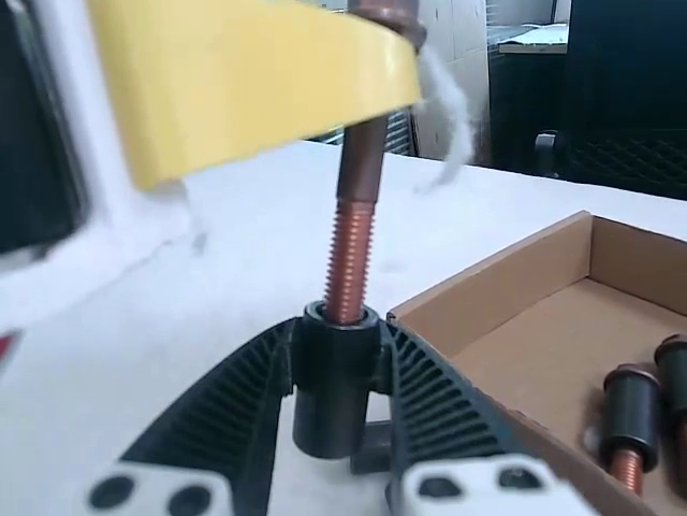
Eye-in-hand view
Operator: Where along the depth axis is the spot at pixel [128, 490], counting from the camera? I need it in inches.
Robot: Approx. 2.8 in.
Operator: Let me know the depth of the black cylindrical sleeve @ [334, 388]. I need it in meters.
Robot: Approx. 0.119 m.
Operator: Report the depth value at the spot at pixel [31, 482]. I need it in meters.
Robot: Approx. 0.204 m.
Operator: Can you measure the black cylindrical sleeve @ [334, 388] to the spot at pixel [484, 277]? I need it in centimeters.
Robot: Approx. 13.7 cm.
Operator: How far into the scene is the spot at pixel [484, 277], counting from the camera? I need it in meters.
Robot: Approx. 0.235 m.
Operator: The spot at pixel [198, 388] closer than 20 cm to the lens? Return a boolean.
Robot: True
